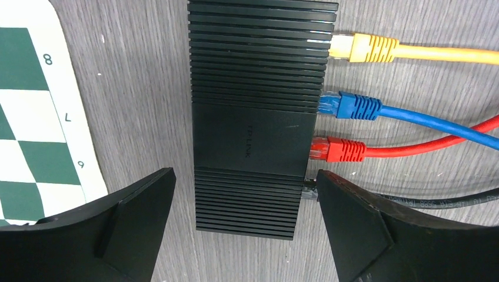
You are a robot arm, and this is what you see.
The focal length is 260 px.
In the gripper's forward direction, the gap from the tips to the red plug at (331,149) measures 0.8 centimeters.
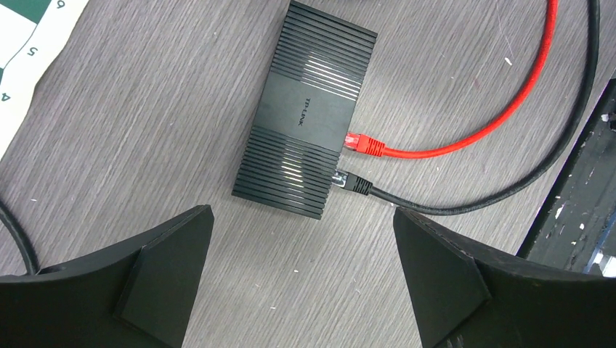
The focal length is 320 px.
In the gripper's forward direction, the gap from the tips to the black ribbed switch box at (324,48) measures 12.3 centimeters.
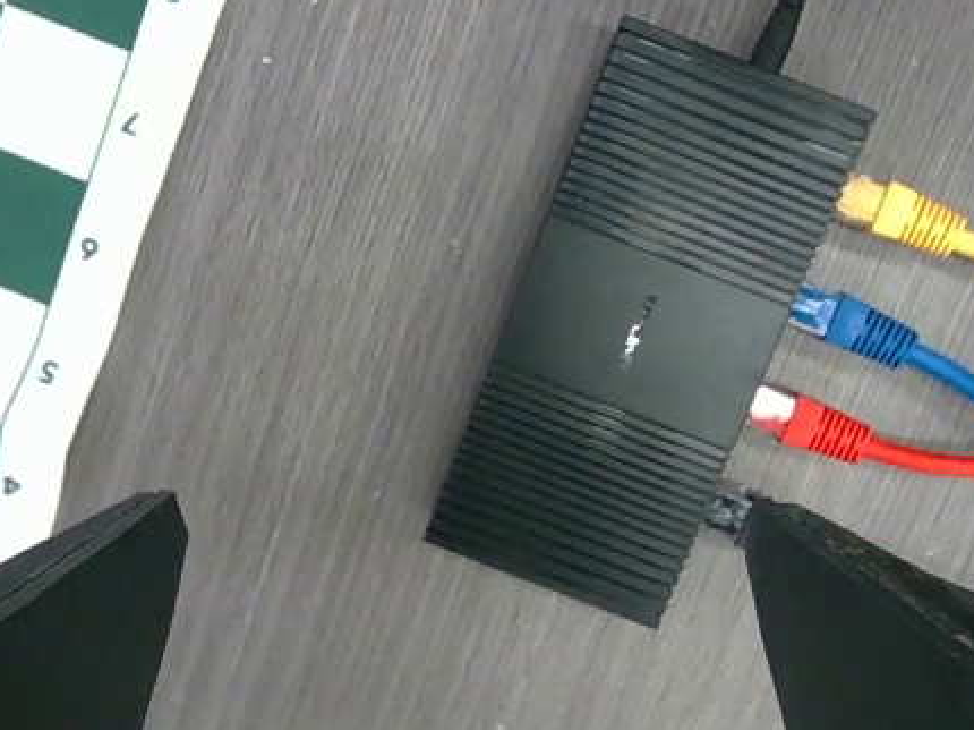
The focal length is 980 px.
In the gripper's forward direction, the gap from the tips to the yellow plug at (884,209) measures 10.9 centimeters.
